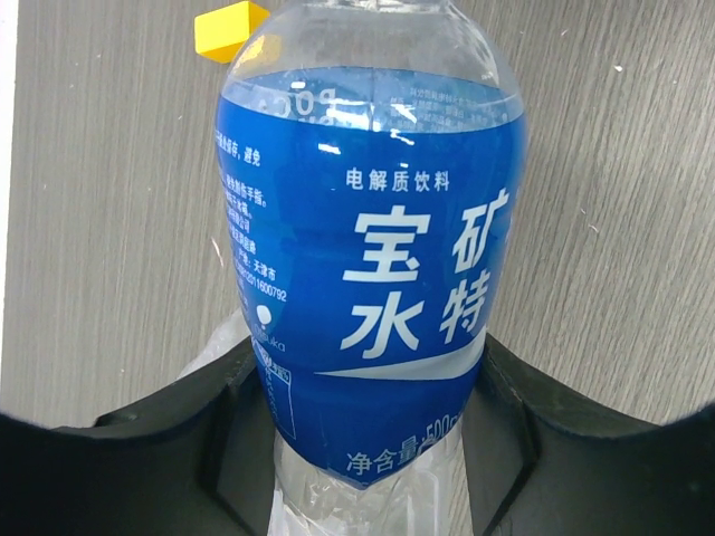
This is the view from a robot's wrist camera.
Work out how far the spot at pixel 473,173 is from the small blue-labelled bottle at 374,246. 2.0 cm
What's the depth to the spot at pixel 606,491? 5.4 cm
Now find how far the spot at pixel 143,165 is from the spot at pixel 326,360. 39.1 cm
